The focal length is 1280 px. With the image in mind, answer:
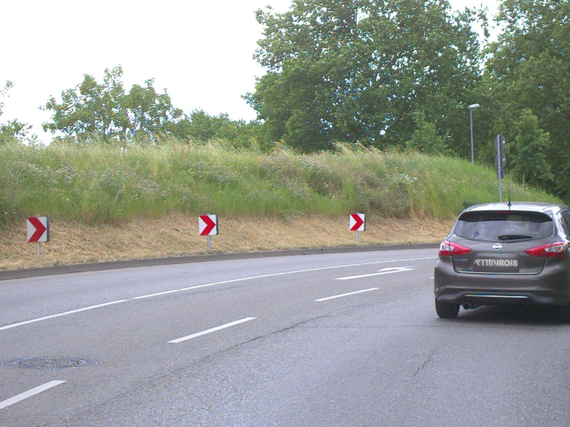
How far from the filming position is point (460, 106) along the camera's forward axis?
6853 centimetres

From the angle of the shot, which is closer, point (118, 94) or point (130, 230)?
point (130, 230)

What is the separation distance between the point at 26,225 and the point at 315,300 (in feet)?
39.2

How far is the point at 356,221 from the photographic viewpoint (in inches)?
1484

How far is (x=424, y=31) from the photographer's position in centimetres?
7428

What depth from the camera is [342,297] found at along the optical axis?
19.6 m

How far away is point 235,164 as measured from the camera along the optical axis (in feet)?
129

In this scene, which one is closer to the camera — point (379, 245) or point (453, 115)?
point (379, 245)

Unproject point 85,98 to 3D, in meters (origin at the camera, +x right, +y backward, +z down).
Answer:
(-9.73, -62.32, -5.61)

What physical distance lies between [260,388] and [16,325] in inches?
207

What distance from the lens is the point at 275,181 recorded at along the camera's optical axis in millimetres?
40201

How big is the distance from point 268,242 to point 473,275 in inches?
815

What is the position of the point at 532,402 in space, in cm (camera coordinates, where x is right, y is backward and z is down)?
(189, -974, 143)

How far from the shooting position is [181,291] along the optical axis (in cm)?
2052

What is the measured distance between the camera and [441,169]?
1957 inches

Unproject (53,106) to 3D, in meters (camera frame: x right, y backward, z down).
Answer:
(-11.35, -62.40, -5.22)

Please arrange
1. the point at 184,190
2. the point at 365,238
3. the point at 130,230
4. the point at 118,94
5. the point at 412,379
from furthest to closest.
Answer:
the point at 118,94 → the point at 365,238 → the point at 184,190 → the point at 130,230 → the point at 412,379

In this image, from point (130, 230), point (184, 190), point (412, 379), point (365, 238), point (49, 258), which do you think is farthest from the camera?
point (365, 238)

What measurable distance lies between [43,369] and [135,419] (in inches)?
104

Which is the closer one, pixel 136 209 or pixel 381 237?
pixel 136 209

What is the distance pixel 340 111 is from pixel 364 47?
3740 millimetres

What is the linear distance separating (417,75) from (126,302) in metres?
54.8

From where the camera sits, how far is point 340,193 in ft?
139
